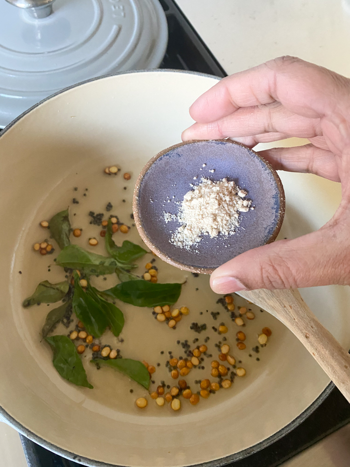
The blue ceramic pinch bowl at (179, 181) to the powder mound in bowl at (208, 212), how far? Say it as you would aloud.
Thirty-three millimetres.
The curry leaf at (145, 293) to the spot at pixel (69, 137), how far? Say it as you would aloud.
One hundred twelve millimetres.
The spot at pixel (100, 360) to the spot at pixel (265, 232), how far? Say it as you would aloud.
One hundred sixteen millimetres.
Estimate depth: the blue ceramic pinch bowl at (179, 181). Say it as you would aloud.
Two hundred seventy millimetres.
